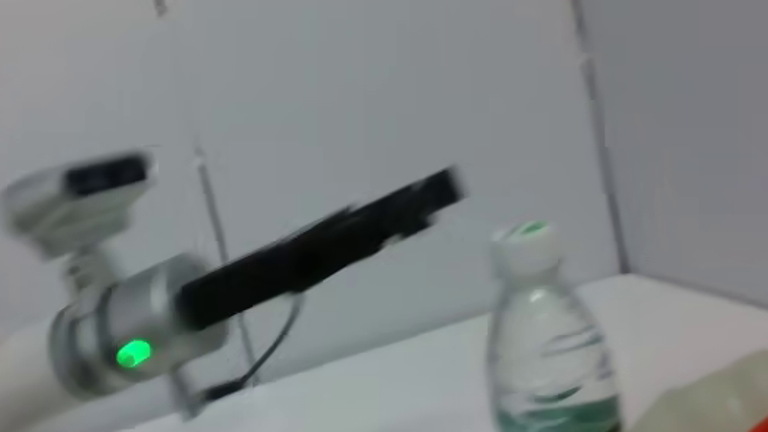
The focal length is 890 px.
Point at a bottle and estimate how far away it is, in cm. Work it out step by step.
Position in the image: (552, 387)
Edge pixels: (493, 412), (616, 388)
Apparent span = sqrt((616 - 493)^2 + (412 - 388)^2) = 125 px
Real span ≈ 5.8 cm
Distance from the camera = focal length * real span / apparent span = 890 * 5.8 / 125 = 41.3 cm
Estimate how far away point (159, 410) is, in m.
0.868
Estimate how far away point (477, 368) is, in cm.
77.9
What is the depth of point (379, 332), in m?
0.917
